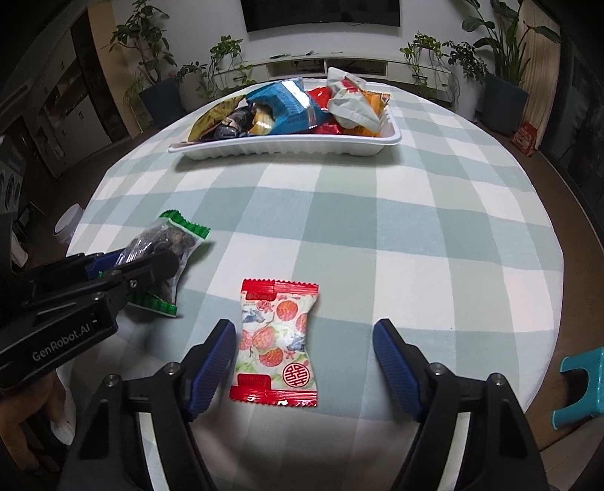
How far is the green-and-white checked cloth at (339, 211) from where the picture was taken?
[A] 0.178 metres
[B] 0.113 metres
[A] 0.178 metres
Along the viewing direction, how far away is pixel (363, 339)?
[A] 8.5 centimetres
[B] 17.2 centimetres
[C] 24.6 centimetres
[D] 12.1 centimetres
[D] 12.1 centimetres
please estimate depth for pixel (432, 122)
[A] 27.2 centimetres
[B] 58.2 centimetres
[A] 27.2 centimetres
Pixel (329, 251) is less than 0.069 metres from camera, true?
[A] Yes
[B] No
[B] No
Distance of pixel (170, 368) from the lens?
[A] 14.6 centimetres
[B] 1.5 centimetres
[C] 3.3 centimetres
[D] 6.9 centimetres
[D] 6.9 centimetres
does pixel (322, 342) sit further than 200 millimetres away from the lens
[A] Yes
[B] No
[B] No
